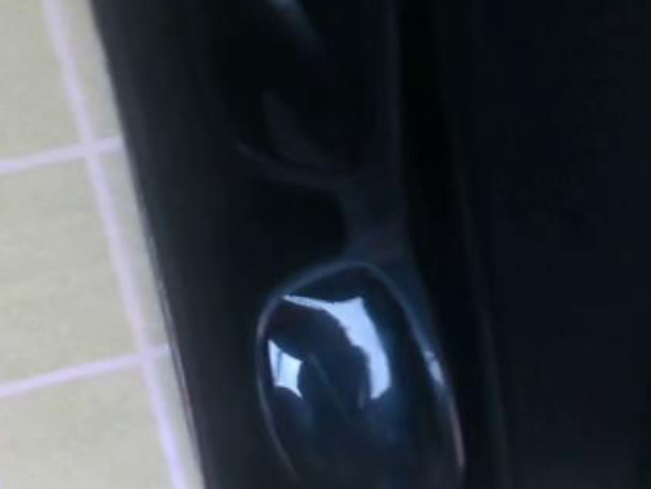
**Question:** distance from camera to the spot at pixel x=181, y=216?
(A) 0.206m
(B) 0.396m
**Answer:** A

**Question:** If I'm looking through this camera, how far away is the spot at pixel x=128, y=428?
(A) 0.149m
(B) 0.221m
(C) 0.328m
(D) 0.486m
**Answer:** B

**Question:** Distance of the spot at pixel x=347, y=135 from the lens?
(A) 0.135m
(B) 0.204m
**Answer:** B

**Question:** What distance separates the spot at pixel x=92, y=317 from the camera?
(A) 0.368m
(B) 0.214m
(C) 0.124m
(D) 0.072m
**Answer:** B

**Question:** What depth does the camera see the spot at pixel x=245, y=302 at?
(A) 0.321m
(B) 0.490m
(C) 0.210m
(D) 0.748m
**Answer:** C

**Question:** So how far away from us is the spot at pixel x=267, y=167 in this picture?
(A) 0.507m
(B) 0.205m
(C) 0.322m
**Answer:** B

**Question:** How much distance lies between the spot at pixel x=92, y=317 and the spot at pixel x=420, y=14, point to point?
(A) 0.063m
(B) 0.098m
**Answer:** B

